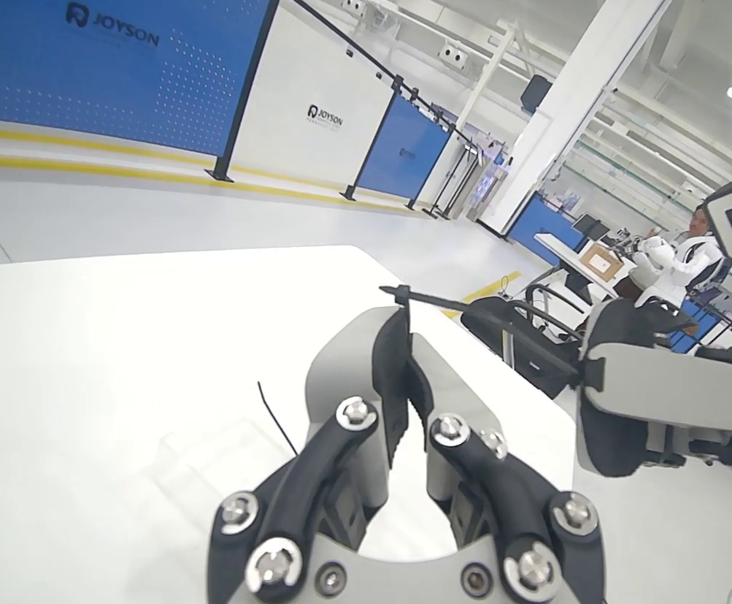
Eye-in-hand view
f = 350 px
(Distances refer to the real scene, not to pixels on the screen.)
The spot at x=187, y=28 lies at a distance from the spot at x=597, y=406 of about 2.418 meters.
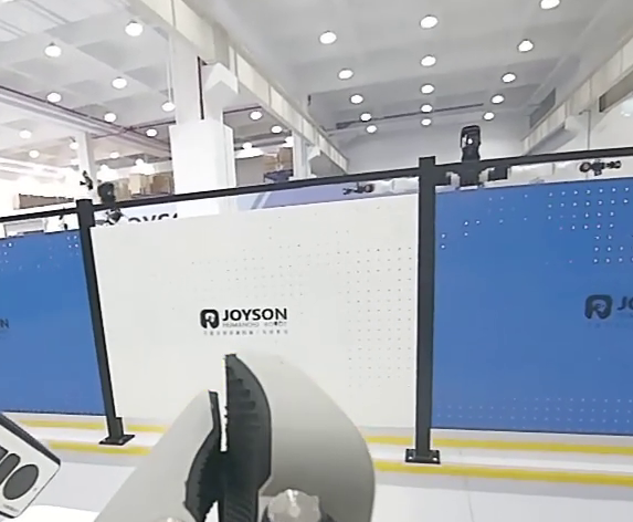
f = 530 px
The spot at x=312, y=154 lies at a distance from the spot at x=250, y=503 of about 7.042 meters.
